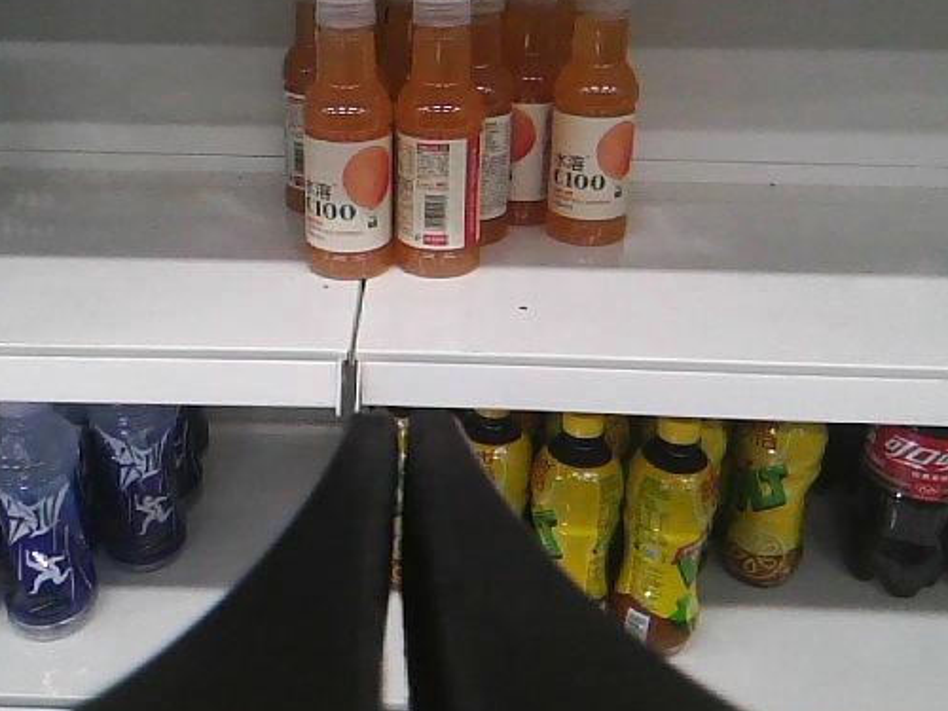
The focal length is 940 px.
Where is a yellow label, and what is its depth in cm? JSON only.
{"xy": [575, 509], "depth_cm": 68.8}
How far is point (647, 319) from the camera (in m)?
0.620
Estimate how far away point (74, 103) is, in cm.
86.9
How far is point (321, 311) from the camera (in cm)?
63.0
